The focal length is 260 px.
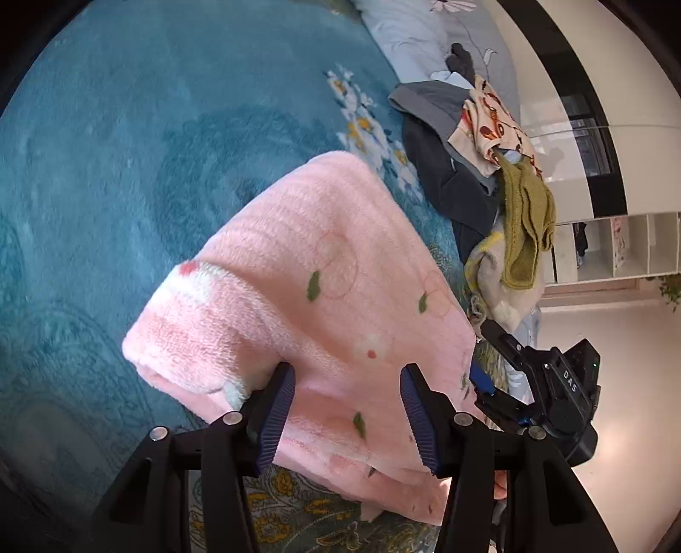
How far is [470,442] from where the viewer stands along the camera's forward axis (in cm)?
6.2

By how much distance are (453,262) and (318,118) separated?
0.305 m

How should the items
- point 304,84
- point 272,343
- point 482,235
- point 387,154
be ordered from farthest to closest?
point 482,235, point 387,154, point 304,84, point 272,343

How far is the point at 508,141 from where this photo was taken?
34.0cm

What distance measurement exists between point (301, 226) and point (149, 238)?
0.091 m

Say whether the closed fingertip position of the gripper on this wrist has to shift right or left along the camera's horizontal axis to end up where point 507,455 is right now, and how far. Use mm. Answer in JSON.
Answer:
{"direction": "right", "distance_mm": 50}

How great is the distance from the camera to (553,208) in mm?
353

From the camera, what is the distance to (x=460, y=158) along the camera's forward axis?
35.3 cm

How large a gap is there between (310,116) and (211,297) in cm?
22.8

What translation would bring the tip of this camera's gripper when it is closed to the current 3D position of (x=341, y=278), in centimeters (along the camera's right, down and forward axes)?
(-0.1, -4.7, 2.0)

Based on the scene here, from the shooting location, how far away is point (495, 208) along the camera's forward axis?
36.0cm

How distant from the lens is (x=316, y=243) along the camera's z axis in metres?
0.139

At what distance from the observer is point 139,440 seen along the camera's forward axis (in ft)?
0.330

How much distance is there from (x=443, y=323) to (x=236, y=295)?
17.9 cm

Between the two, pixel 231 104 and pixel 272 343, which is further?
pixel 231 104

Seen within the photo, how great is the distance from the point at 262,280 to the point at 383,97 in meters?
0.394

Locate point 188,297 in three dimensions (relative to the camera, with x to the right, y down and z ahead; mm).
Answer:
(-61, -1, 90)

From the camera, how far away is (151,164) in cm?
11.7

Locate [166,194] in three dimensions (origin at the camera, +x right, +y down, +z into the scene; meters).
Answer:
(-0.110, -0.065, 0.125)

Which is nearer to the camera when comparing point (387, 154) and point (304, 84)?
point (304, 84)

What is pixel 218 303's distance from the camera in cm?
9.2

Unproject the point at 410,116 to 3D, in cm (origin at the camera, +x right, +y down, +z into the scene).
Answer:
(10.8, -29.6, 33.8)

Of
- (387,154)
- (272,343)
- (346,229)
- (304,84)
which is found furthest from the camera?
(387,154)

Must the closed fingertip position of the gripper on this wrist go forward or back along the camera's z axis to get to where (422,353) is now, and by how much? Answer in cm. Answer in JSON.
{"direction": "forward", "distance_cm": 6.6}

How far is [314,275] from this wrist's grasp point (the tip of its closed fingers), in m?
0.051

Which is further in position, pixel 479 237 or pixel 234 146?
pixel 479 237
